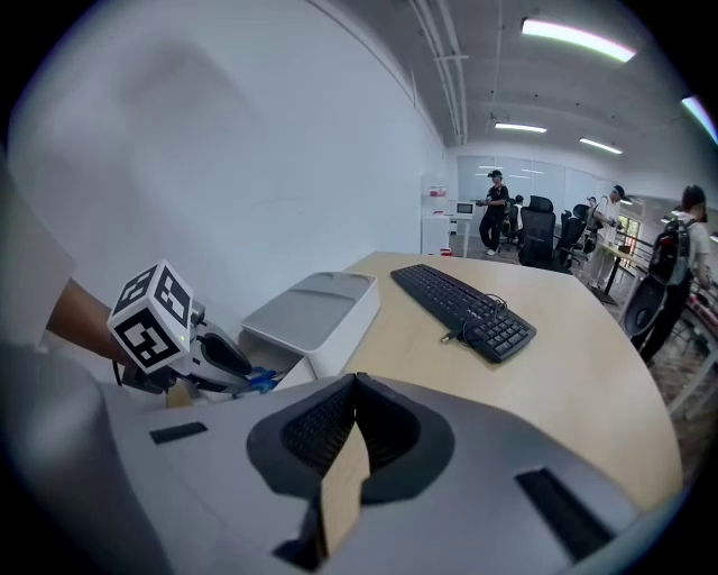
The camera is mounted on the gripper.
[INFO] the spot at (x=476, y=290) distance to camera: 400 mm
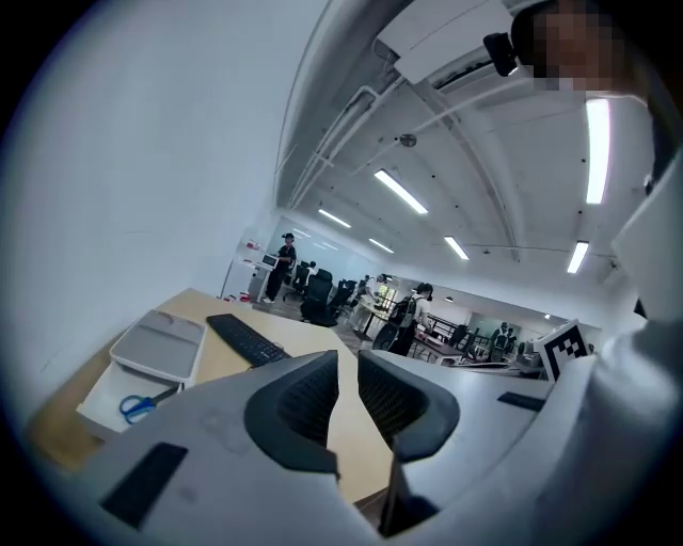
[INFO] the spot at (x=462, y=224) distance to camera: 3543 mm
